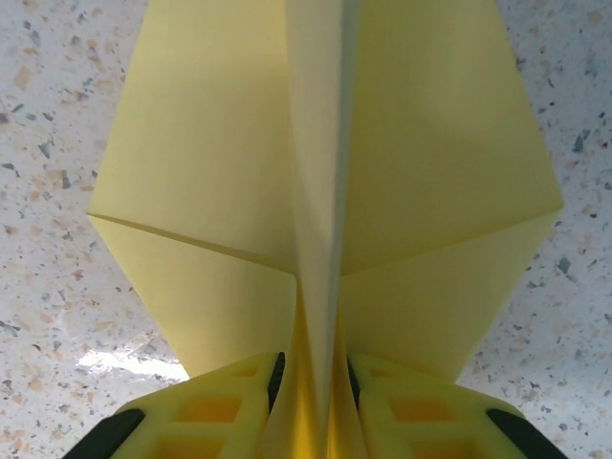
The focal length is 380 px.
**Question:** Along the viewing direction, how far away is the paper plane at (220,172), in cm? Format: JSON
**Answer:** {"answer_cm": 9.3}

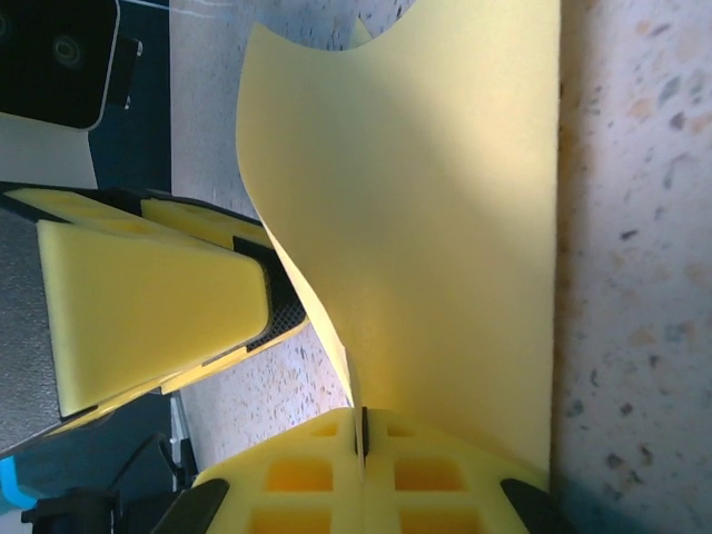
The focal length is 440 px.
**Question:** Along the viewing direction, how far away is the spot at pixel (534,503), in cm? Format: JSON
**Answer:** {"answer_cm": 5.7}

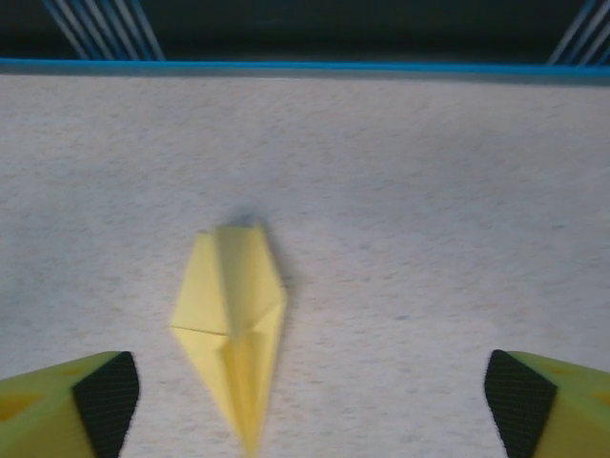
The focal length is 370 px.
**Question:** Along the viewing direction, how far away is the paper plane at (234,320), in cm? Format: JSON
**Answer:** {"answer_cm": 32.1}

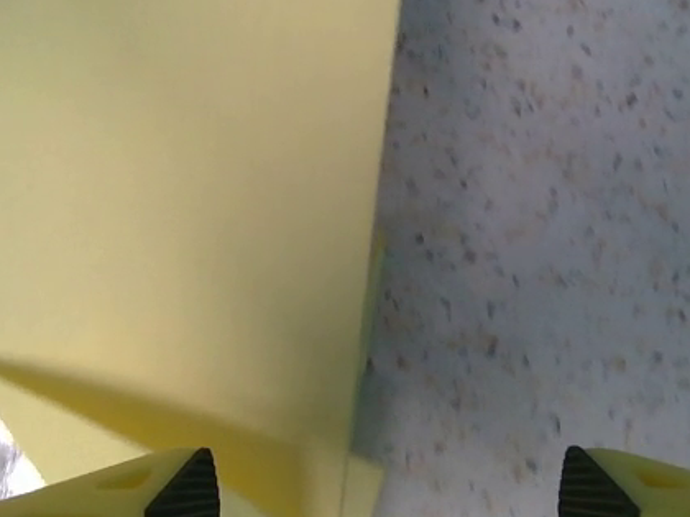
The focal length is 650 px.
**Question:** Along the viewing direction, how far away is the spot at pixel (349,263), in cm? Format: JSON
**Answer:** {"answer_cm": 11.8}

